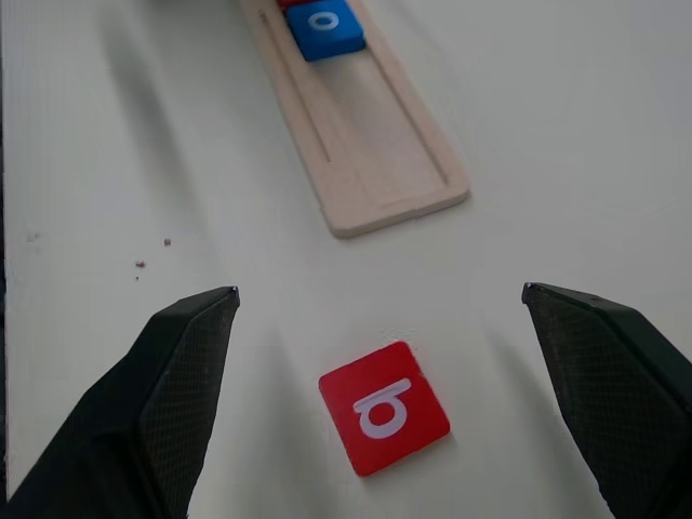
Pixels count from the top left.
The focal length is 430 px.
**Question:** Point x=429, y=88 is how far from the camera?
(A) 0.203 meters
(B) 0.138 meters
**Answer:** (A) 0.203 meters

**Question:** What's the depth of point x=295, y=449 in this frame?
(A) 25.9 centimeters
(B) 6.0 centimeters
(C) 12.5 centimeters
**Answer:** (C) 12.5 centimeters

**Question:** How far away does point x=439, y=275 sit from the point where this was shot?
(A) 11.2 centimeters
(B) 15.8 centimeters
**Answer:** (B) 15.8 centimeters

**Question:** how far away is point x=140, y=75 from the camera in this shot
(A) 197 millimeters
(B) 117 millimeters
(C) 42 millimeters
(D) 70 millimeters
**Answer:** (A) 197 millimeters

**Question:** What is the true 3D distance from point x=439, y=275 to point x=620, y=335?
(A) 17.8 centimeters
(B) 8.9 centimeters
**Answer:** (B) 8.9 centimeters

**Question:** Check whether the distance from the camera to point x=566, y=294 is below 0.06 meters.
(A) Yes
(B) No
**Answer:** (B) No

